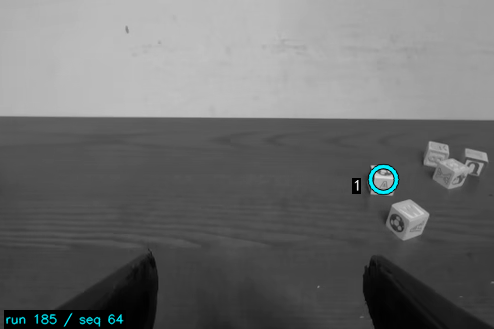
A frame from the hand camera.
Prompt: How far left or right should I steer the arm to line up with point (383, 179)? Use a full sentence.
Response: With respect to the gripper tips, the lateral displacement of point (383, 179) is 16.0 centimetres to the right.

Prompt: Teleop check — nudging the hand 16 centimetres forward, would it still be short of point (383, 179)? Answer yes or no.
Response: yes

